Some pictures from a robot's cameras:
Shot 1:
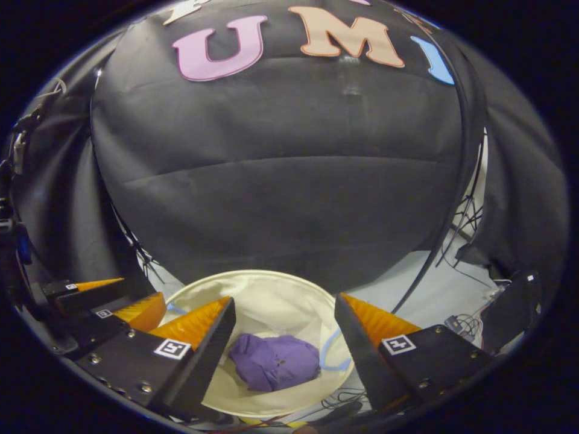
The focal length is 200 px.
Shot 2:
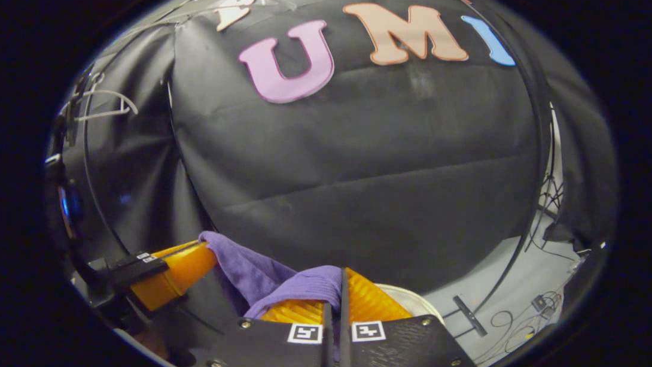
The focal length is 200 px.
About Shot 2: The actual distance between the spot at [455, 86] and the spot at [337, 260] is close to 74.2 cm.
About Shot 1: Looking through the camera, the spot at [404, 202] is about 58.1 cm away.
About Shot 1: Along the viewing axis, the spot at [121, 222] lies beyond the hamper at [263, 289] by 7.9 cm.
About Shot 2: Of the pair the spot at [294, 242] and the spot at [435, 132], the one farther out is the spot at [294, 242].
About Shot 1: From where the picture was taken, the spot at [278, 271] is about 68.7 cm away.
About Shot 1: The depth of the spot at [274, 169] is 49.9 cm.
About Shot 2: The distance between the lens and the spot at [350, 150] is 50.9 cm.
